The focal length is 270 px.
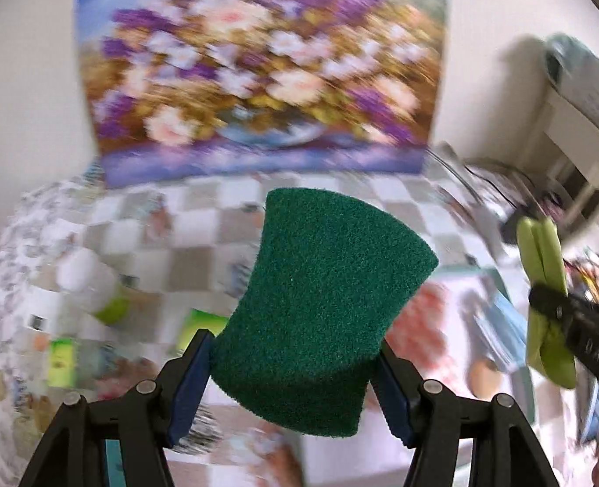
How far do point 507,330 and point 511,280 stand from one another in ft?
0.479

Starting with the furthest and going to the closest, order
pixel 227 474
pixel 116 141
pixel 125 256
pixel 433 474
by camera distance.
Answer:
pixel 116 141 → pixel 125 256 → pixel 227 474 → pixel 433 474

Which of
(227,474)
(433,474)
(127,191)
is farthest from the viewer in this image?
(127,191)

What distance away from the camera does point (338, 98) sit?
1.221ft

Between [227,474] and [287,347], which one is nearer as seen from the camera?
[287,347]

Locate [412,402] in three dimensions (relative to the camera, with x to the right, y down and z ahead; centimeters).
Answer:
(3.5, 4.7, 6.6)

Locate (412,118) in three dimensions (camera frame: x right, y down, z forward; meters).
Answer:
(0.193, -0.215, 0.398)

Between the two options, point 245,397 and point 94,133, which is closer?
point 245,397

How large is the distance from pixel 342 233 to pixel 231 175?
14.82 inches

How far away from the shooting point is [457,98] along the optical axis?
43.2cm

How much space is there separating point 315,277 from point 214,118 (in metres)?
0.371

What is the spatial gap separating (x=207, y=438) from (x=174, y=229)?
11.05 inches

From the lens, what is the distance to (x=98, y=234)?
1.154 feet

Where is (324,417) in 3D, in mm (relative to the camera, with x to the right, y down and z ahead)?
(11, 66, 87)

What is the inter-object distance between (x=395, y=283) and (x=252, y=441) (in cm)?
22.7

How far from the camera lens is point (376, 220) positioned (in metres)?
0.099

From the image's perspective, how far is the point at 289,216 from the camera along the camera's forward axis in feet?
0.339

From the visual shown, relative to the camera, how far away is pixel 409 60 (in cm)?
33.1

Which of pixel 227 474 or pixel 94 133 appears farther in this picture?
pixel 94 133

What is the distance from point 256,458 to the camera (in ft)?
0.652

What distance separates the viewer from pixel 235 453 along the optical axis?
0.655 ft

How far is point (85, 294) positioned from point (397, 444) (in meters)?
0.354

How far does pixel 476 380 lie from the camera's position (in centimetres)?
23.5
